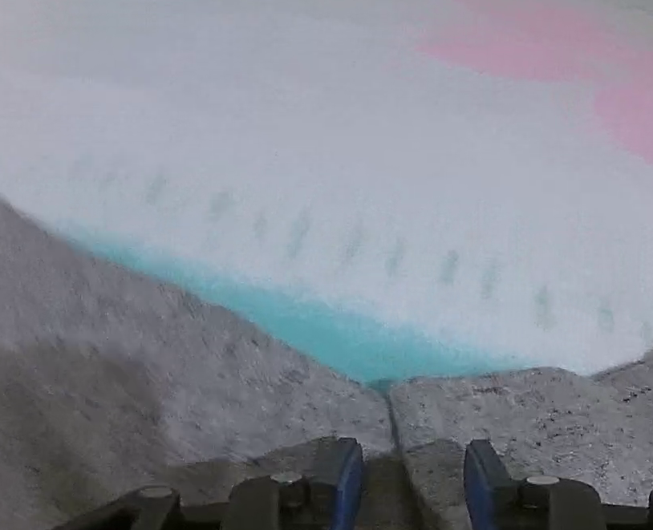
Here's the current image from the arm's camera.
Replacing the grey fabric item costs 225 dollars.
> For the log: distance between the spot at (320, 102) and the spot at (326, 147)? [millimeters] Number only.
34
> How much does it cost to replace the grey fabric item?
225 dollars
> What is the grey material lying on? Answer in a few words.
The patterned white surface
> Say which is more distant from the camera: the spot at (410, 240) or the spot at (320, 102).
spot at (320, 102)
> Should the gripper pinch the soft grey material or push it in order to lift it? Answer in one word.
Pinch
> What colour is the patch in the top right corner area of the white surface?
The patch is pink.
> the spot at (193, 228) vs the spot at (142, 105), which is further away
spot at (142, 105)
